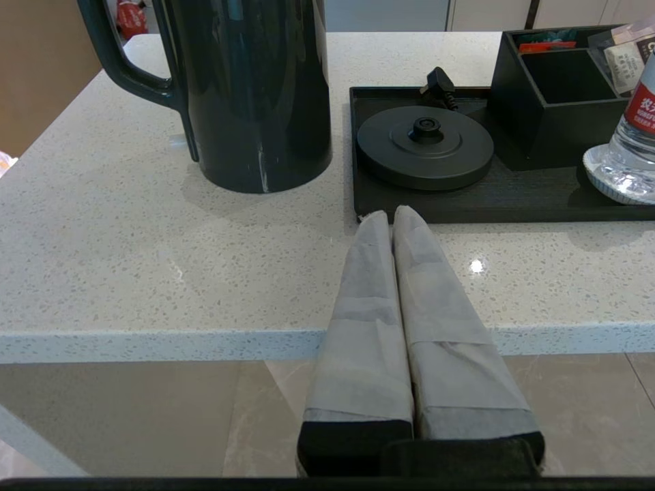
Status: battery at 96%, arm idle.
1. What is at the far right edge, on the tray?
It is a clear plastic bottle with a red label.
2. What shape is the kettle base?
The kettle base is round, like a flat disc.
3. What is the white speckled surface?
It is a countertop.
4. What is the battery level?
The battery level is 96%.
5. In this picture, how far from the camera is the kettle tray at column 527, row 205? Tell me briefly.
Close to 415 millimeters.
